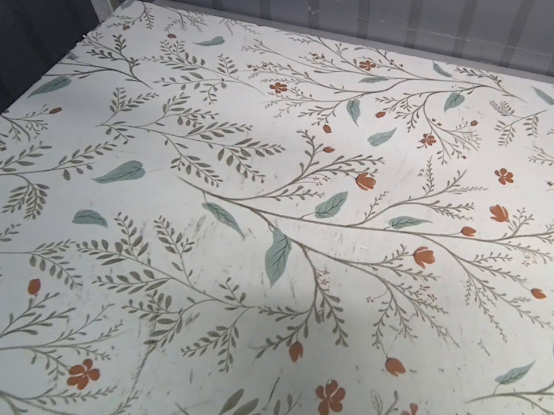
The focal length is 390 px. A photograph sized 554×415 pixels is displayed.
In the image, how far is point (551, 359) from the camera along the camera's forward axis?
8.01 inches

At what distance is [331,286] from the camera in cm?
25.0

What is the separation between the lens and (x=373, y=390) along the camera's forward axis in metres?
0.209

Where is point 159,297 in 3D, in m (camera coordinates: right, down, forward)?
(-0.064, 0.050, 0.259)

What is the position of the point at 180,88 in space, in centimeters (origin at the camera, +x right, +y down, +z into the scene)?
(-7.6, -9.5, 37.6)

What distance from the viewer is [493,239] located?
0.256m

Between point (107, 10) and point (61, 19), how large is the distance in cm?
5.5

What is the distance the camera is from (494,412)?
0.632 ft

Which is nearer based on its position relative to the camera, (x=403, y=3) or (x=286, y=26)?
(x=403, y=3)

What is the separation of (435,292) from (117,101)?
0.291 metres

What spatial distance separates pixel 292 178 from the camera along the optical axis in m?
0.306

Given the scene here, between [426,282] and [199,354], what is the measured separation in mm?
140

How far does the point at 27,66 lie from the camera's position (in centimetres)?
43.6

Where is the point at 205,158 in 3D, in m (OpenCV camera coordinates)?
(-0.049, -0.035, 0.326)

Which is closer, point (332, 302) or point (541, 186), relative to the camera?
point (332, 302)

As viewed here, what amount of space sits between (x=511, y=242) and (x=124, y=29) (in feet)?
1.307

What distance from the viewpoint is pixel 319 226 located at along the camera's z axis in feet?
0.911

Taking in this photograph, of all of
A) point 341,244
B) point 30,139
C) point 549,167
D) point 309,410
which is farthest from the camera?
point 30,139

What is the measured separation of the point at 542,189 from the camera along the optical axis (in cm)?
27.8

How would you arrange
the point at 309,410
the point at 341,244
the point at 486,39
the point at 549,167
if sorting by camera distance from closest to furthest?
the point at 309,410
the point at 341,244
the point at 549,167
the point at 486,39

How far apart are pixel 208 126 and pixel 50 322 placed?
0.164 metres

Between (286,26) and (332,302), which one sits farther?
(286,26)

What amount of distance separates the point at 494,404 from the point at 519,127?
0.778 ft
